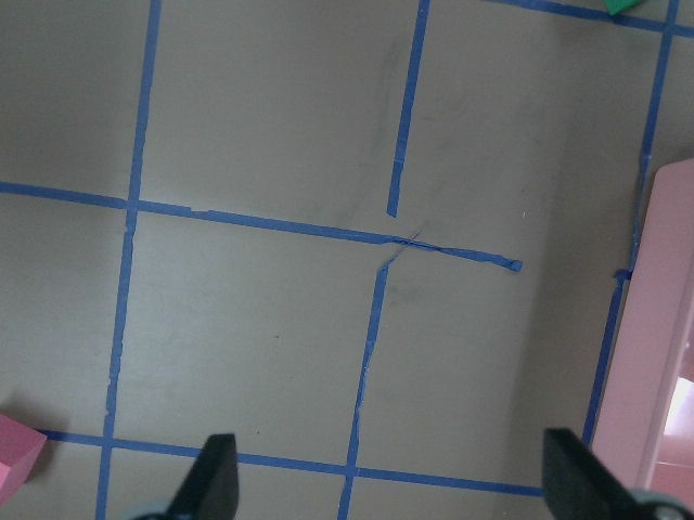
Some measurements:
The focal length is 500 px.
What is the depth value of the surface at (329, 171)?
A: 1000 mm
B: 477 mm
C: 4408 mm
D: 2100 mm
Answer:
B: 477 mm
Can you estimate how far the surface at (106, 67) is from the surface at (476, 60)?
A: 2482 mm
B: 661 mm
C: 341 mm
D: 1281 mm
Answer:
C: 341 mm
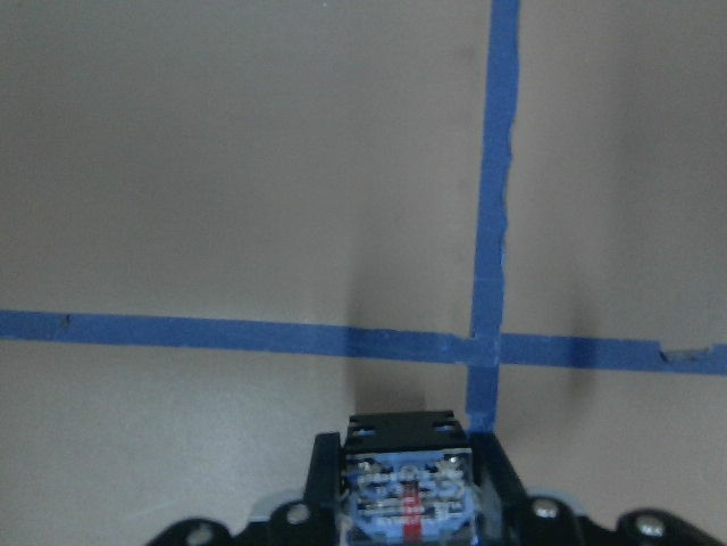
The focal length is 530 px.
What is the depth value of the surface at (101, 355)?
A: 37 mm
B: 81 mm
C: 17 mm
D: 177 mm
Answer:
D: 177 mm
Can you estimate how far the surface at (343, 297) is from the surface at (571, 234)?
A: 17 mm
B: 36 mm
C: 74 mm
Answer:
C: 74 mm
